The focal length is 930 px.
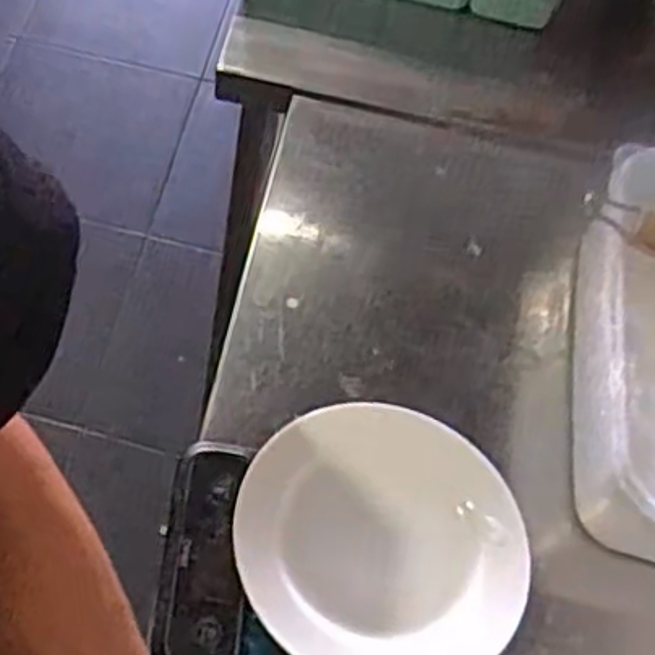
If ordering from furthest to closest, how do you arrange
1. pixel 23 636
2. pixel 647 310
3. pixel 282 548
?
pixel 647 310
pixel 282 548
pixel 23 636

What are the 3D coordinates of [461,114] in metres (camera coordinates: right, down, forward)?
(0.108, -0.179, 0.805)

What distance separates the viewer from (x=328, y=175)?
30.62 inches

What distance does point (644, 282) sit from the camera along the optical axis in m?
0.643

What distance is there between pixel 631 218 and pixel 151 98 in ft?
4.766

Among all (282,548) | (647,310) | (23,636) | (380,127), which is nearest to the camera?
(23,636)

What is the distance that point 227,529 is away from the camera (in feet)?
1.835

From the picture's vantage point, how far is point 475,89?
0.817 meters

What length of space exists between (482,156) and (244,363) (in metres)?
0.277

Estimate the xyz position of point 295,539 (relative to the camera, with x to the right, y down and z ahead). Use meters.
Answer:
(-0.021, 0.126, 0.558)

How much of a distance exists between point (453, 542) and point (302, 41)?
0.491m

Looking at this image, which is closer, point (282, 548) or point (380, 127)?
point (282, 548)

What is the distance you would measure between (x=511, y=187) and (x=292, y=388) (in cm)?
28.2

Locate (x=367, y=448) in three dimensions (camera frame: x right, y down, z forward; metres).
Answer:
(0.022, 0.074, 0.584)

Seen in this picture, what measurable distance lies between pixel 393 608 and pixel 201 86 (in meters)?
1.469

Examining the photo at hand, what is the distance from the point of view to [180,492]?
1.895 feet

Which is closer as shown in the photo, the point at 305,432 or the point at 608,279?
the point at 305,432

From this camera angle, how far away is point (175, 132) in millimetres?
1946

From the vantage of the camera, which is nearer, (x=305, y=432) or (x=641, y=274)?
(x=305, y=432)

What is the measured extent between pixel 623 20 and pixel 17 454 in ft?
2.242

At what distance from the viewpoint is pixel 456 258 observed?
0.802 m

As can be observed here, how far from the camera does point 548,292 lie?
0.757 metres

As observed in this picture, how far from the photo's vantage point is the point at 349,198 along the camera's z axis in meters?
0.787
